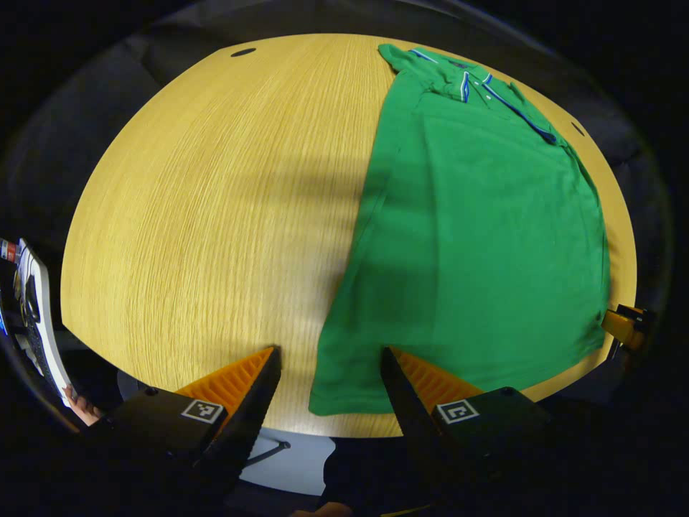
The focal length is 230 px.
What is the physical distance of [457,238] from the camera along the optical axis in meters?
0.163

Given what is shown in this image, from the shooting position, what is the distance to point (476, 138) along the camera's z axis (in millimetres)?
189

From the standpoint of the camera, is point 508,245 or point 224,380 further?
point 508,245

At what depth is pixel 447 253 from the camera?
0.161 m

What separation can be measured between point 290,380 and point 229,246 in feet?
0.410

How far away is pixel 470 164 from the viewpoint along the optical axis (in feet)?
0.586

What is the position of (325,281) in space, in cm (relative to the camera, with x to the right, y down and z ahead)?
(-1.3, 1.9, 15.9)

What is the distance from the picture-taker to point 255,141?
0.177 meters

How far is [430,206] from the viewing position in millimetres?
168

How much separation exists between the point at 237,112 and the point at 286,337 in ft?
0.870

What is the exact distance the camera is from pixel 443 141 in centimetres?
18.3

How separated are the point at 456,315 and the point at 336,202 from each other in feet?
0.434

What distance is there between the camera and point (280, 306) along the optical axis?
15.5 centimetres

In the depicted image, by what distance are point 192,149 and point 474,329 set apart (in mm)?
324

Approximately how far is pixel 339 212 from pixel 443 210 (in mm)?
83

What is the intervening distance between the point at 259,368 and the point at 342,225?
122 mm

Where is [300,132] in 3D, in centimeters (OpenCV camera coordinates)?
(-3.9, -13.2, 17.9)

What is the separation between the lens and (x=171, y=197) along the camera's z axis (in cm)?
16.7

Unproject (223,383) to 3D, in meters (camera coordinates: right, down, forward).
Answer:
(-0.061, 0.072, 0.089)
